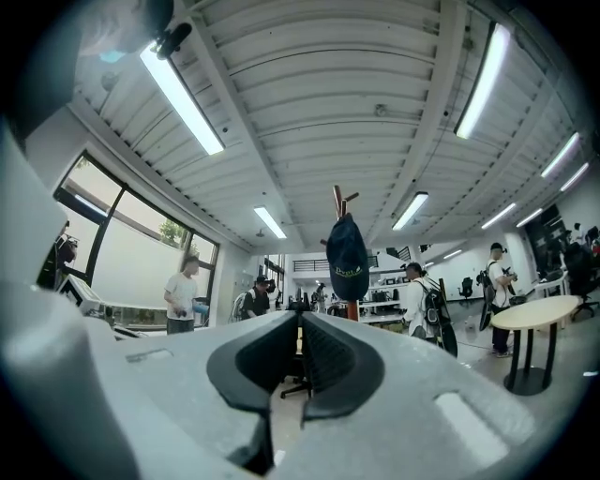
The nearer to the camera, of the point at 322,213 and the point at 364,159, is the point at 364,159.
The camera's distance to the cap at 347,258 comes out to 0.39 meters.
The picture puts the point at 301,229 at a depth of 3.48 meters.
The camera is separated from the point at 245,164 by 1.72 meters.
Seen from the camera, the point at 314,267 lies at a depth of 4.59 meters.
